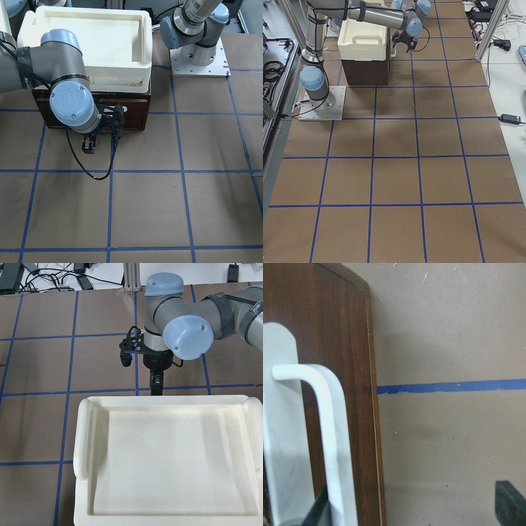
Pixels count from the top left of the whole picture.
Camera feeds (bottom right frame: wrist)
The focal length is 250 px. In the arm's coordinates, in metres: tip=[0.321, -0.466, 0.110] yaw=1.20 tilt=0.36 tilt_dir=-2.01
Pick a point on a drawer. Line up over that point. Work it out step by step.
Drawer: at (330, 317)
Going straight down, the gripper lands at: (447, 443)
Offset right in the image ≈ -0.077 m
Offset up in the image ≈ 0.118 m
Image right, in the arm's axes = (cos(yaw), sin(yaw)) = (cos(1.20), sin(1.20)) = (0.362, 0.932)
Image up, in the arm's axes = (-sin(yaw), cos(yaw)) = (-0.932, 0.362)
Move = offset right × image right + offset up × image up = -0.077 × (0.362, 0.932) + 0.118 × (-0.932, 0.362) = (-0.138, -0.029) m
Goal = tip + move = (0.321, -0.466) + (-0.138, -0.029) = (0.183, -0.495) m
Distance to move = √((-0.138)² + (-0.029)²) = 0.141 m
Lined up already (within 0.02 m)? 0.141 ≥ 0.02, so no
